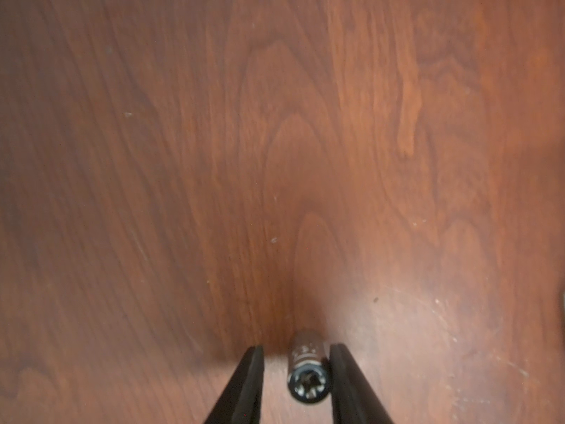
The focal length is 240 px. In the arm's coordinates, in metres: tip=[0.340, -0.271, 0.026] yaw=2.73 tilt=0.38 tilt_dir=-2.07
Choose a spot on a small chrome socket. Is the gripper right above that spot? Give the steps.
Small chrome socket: pixel (310, 378)
Going straight down, the gripper lands at: (299, 352)
Gap right in the picture ≈ 0.003 m
Gap up in the picture ≈ -0.003 m
Picture right, in the arm's axes = (cos(yaw), sin(yaw)) = (cos(2.73), sin(2.73)) = (-0.916, 0.400)
Picture up, in the arm's axes = (-sin(yaw), cos(yaw)) = (-0.400, -0.916)
Move = gap right × picture right + gap up × picture up = 0.003 × (-0.916, 0.400) + (-0.003) × (-0.400, -0.916) = (-0.002, 0.004) m
New position = tip + move = (0.340, -0.271) + (-0.002, 0.004) = (0.338, -0.267) m
Distance to move = √((-0.002)² + 0.004²) = 0.004 m
Lined up (within 0.02 m)? 0.004 < 0.02, so yes
